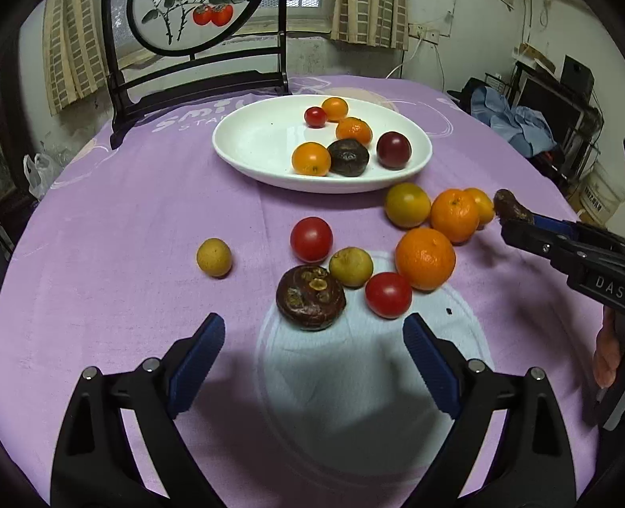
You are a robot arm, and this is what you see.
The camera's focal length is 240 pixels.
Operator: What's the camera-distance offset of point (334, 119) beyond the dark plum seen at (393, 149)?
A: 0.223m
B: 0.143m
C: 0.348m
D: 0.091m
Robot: D: 0.091m
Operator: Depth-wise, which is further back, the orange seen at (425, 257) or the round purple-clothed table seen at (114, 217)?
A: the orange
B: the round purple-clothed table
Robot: B: the round purple-clothed table
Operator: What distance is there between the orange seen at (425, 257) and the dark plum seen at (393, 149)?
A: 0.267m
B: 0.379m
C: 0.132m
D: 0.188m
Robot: C: 0.132m
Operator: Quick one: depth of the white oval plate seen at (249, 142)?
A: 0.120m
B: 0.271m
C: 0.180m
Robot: B: 0.271m
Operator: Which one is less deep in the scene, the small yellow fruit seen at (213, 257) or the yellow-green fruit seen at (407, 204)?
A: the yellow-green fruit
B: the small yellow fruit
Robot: B: the small yellow fruit
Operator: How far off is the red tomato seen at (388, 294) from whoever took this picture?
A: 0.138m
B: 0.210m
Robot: A: 0.138m
